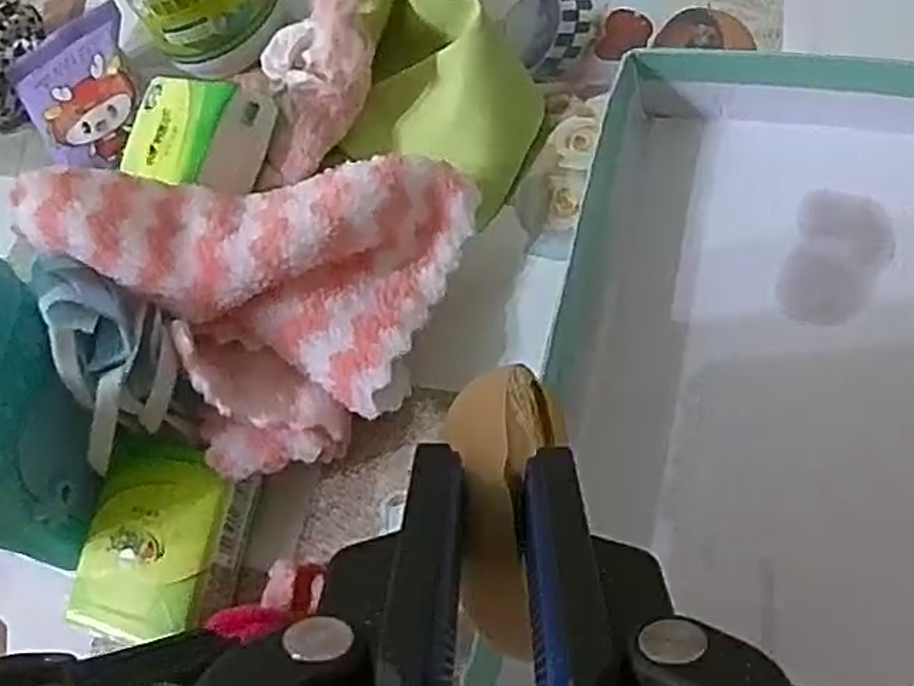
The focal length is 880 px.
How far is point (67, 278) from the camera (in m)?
0.237
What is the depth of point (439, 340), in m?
0.274
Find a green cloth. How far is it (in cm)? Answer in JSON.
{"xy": [452, 93], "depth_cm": 29.7}
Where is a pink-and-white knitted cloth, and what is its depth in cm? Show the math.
Pixel: (303, 293)
Edge pixels: (243, 195), (254, 473)
Span in pixels = √((254 - 243)² + (473 - 195)²) = 278 px
Actual span ≈ 8.4 cm
Distance = focal length × actual span / span in pixels = 880 × 8.4 / 278 = 26.6 cm
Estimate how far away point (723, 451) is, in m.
0.227
